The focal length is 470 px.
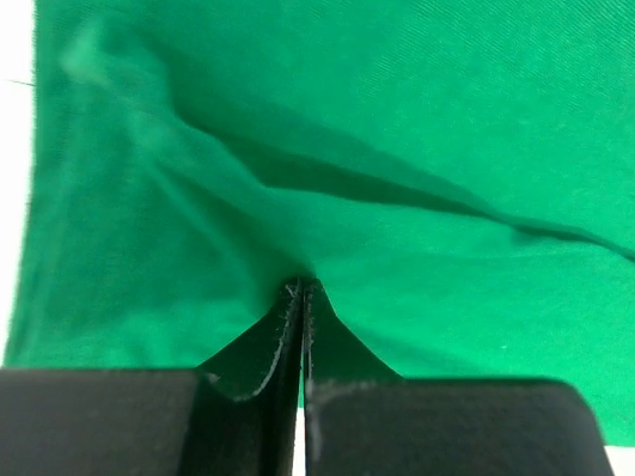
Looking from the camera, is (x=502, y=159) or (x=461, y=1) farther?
(x=502, y=159)

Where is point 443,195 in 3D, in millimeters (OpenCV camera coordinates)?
(39, -13, 142)

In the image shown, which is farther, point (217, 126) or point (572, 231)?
point (572, 231)

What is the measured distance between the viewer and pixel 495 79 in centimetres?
12.2

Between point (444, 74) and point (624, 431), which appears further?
point (624, 431)

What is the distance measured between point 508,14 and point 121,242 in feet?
0.399

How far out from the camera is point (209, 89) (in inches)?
4.68

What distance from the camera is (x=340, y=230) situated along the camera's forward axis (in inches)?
5.71

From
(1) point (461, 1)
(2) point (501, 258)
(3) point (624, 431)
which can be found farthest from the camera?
(3) point (624, 431)

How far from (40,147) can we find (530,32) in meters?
0.127

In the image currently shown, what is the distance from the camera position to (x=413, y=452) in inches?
1.27

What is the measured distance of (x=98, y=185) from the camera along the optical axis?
0.417ft

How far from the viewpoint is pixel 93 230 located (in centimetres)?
13.3

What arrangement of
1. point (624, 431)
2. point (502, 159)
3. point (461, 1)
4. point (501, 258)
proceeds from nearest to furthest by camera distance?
point (461, 1) < point (502, 159) < point (501, 258) < point (624, 431)

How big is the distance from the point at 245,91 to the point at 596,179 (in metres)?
0.111

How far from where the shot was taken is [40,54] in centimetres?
10.5

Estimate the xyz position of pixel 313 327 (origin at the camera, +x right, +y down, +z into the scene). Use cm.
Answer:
(-0.1, 2.0, 10.3)

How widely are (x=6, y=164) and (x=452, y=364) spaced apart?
0.172 meters

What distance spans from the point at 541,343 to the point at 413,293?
0.069 m

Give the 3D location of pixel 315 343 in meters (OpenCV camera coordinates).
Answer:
(0.000, 0.021, 0.092)

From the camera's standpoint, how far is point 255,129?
126 millimetres

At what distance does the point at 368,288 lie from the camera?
0.161 meters

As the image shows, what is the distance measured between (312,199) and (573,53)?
81mm
